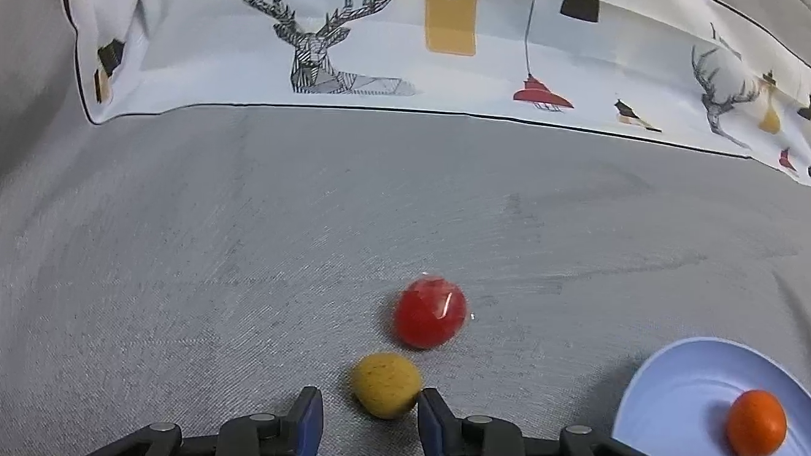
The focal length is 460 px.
In the photo, the pale blue plate seen at (685, 374) appears, relative to the red fruit seen at (428, 312), more to the right.
Which way the grey cloth seen at (200, 259) moves to reach the orange fruit seen at (755, 424), left or right in the image: right.
The horizontal direction the yellow fruit seen at (386, 386) must move in the image to reach the grey cloth seen at (200, 259) is left.
Sliding the red fruit seen at (428, 312) over to the yellow fruit seen at (386, 386) would move it in the image in this vertical direction: down.
Considering only the image's vertical axis, the way the orange fruit seen at (755, 424) lies from the red fruit seen at (428, 312) is down.
